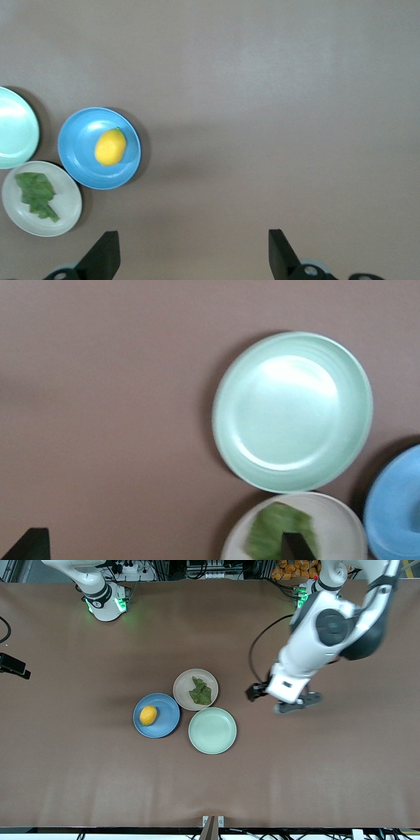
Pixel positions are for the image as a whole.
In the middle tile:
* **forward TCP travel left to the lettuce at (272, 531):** 32cm
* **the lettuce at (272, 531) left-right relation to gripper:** right
